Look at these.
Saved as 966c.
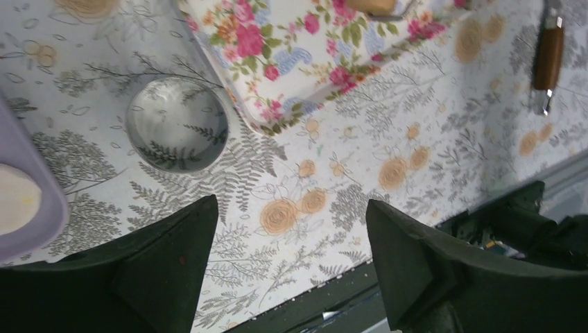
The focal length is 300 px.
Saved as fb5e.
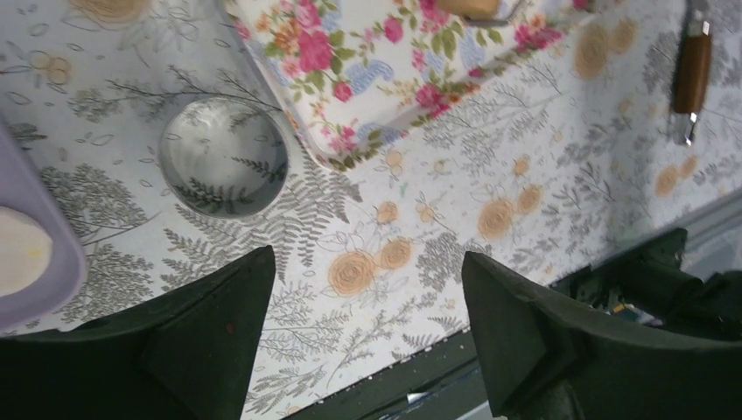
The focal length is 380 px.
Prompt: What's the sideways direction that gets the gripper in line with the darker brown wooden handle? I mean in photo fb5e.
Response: right

